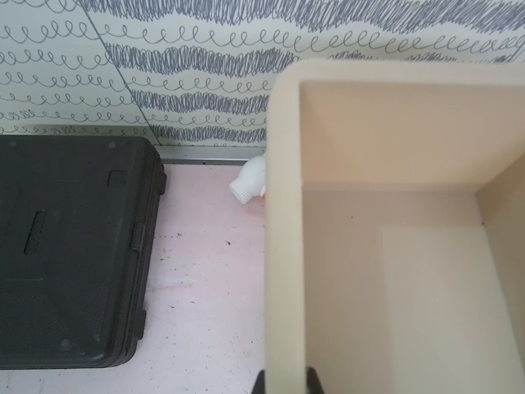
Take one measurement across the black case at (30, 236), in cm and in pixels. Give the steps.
True size ≈ 23.1 cm
Opposite edges: (29, 368), (32, 136)
Apparent size = √((32 - 29)² + (368 - 136)²) = 232 px
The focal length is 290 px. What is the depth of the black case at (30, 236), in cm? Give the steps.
Depth = focal length × true size / apparent size = 290 × 23.1 / 232 = 28.9 cm
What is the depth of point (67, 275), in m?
0.275
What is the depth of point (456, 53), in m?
0.293
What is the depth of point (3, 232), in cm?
28.9
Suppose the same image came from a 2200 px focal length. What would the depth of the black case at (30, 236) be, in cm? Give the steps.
Depth = focal length × true size / apparent size = 2200 × 23.1 / 232 = 219.1 cm
